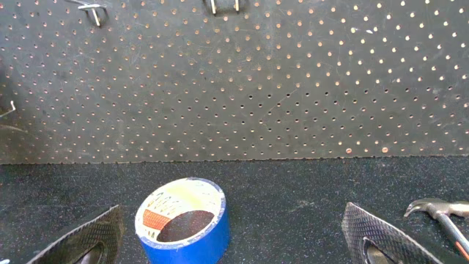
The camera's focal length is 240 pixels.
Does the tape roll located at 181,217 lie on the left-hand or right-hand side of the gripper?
Left, as far as I can tell.

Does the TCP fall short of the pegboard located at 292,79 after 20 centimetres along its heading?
yes

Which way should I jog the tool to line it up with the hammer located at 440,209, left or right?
Right, judging by the image.

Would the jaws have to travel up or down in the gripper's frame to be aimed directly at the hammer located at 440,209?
In the tool frame, the vertical direction toward the hammer located at 440,209 is down.

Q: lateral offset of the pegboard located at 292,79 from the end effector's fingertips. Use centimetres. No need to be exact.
Roughly 7 centimetres right for the pegboard located at 292,79.

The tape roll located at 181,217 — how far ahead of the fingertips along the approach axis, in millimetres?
Close to 132 millimetres.

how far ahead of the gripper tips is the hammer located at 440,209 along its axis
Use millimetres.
114 millimetres from the fingertips.

